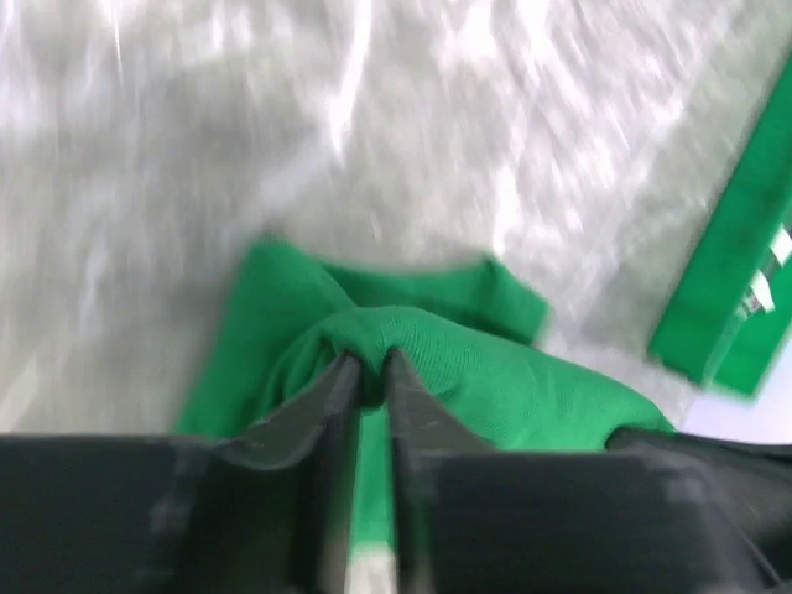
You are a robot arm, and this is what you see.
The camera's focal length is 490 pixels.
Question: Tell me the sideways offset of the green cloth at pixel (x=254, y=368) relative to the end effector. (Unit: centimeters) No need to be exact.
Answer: 5 left

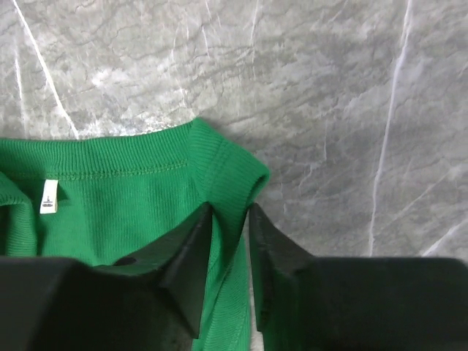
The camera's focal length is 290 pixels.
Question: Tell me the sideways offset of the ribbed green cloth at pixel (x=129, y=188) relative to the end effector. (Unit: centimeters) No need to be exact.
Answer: 6 left

